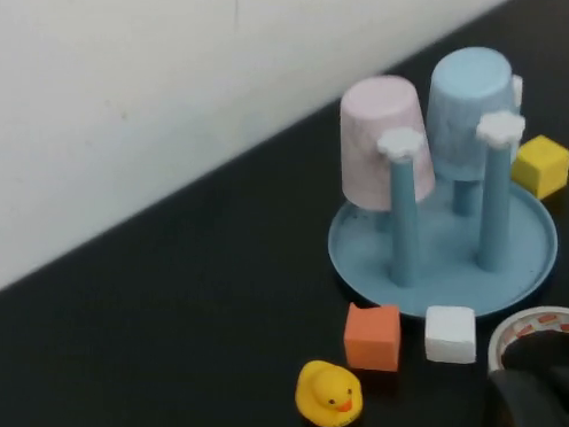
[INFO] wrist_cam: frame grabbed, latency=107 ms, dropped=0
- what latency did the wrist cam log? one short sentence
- The wrist cam logged a latency of 107 ms.
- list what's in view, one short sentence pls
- A pink cup and a blue cup on a blue rack, yellow, orange and white blocks, a yellow rubber duck, and a round white-rimmed object partly in view.
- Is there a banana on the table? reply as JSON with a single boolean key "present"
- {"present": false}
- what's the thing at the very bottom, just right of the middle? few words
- a yellow rubber duck
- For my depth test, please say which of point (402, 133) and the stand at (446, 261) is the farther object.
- The stand at (446, 261).
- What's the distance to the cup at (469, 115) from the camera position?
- 54.2cm.
